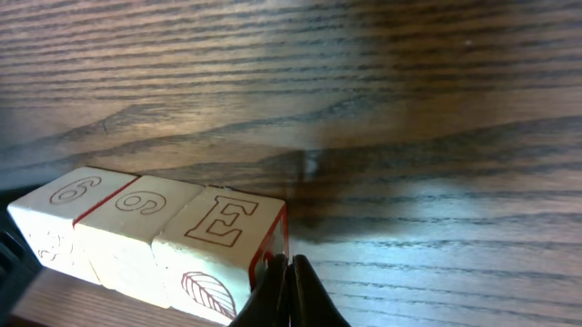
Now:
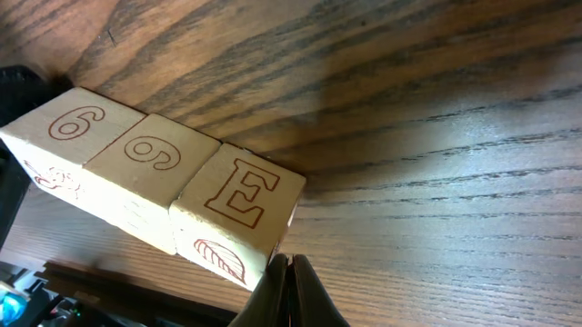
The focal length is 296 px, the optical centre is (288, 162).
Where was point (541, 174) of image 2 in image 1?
[392, 289]
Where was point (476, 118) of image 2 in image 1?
[355, 247]
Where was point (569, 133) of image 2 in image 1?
[405, 267]
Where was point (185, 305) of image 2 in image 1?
out of view
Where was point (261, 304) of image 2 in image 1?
on the gripper
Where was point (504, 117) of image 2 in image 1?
[371, 250]
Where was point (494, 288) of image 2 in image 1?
out of view
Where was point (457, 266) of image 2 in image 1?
out of view
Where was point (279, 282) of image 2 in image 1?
on the gripper
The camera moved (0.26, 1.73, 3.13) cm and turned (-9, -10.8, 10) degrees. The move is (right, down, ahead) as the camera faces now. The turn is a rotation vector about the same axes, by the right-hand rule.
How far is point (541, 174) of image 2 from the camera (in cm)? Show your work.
Match in image 1: (392, 289)
Lens distortion: small
Without the rotation = (392, 289) rotated by (9, 10.8, -10) degrees = (471, 221)
Shift in x = 471 - 541 = -70 px
Pixels from centre = 471 - 288 = 183 px
Depth = (focal length * move right - pixels from centre * move ahead) / shift = (296 * 0.26 - 183 * 3.13) / (-70) = (76.96 - 572.79) / (-70) = -495.83 / (-70) = 7.1 cm
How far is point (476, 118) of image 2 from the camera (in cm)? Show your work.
Match in image 1: (355, 247)
Lens distortion: small
Without the rotation = (355, 247) rotated by (9, 10.8, -10) degrees = (424, 184)
Shift in y = 184 - 118 = 66 px
Pixels from centre = 184 - 162 = 22 px
Depth = (focal length * move down - pixels from centre * move ahead) / shift = (296 * 1.73 - 22 * 3.13) / 66 = (512.08 - 68.86) / 66 = 443.22 / 66 = 6.7 cm
